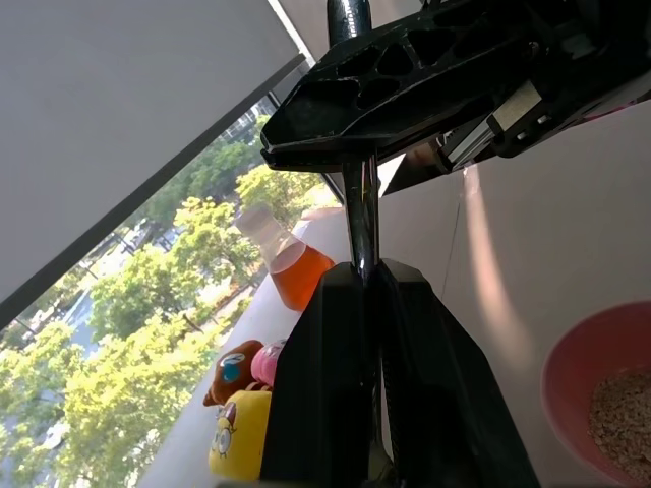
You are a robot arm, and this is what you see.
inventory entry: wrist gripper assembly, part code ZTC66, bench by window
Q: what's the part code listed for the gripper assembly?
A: ZTC66
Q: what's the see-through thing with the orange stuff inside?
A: it's a clear bottle partly filled with an orange-red liquid.
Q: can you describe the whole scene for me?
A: a black robot gripper hangs over a pale surface next to a big window, and the view is tilted. there's a bottle and a few colorful toys by the window, and a reddish bowl of brown flakes or grains off to the right. outside it's sunny with lots of green trees.
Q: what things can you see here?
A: there's a black gripper, a bottle of orange liquid, some small plush-looking toys, a pinkish-red bowl with grainy stuff in it, and a window with trees outside.
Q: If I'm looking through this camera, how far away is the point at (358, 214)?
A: Approx. 3.7 inches
